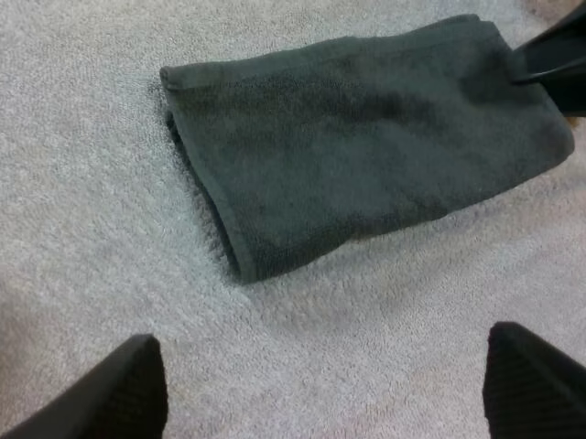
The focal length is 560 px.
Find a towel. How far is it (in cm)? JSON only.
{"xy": [366, 155], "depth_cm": 37.8}
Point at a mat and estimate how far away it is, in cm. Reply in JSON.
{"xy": [92, 184], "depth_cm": 31.7}
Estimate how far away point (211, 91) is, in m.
0.347
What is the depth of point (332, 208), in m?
0.350
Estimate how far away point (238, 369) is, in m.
0.310
